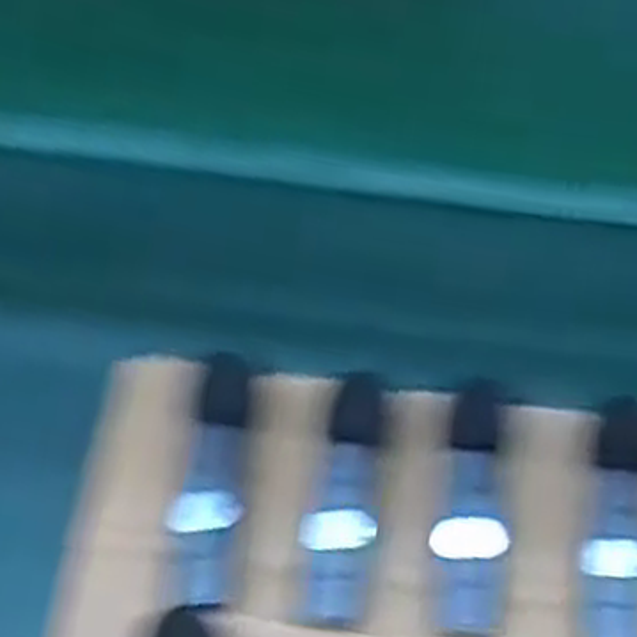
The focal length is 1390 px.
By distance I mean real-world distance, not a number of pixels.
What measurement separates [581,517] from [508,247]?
10.3 cm

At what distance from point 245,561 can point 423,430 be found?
0.055m

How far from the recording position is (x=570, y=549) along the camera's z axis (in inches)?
12.99

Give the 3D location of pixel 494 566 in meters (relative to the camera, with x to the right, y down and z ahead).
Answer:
(0.042, 0.059, 0.326)

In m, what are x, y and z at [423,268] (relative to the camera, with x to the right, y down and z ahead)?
(0.031, -0.014, 0.405)

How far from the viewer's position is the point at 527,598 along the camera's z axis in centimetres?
33.0

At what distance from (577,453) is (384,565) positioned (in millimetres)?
56

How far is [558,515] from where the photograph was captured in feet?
1.091

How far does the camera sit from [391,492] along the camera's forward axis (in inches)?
13.37

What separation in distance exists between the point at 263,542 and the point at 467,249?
117mm

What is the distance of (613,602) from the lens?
32.3 cm

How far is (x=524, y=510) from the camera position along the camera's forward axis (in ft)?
1.097

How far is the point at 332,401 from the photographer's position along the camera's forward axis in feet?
1.147

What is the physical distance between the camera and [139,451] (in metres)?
0.355

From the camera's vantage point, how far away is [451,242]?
16.01 inches

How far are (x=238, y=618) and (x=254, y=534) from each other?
0.020 meters

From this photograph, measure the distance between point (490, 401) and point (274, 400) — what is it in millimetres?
55

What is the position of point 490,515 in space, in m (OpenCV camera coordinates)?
(0.042, 0.048, 0.334)
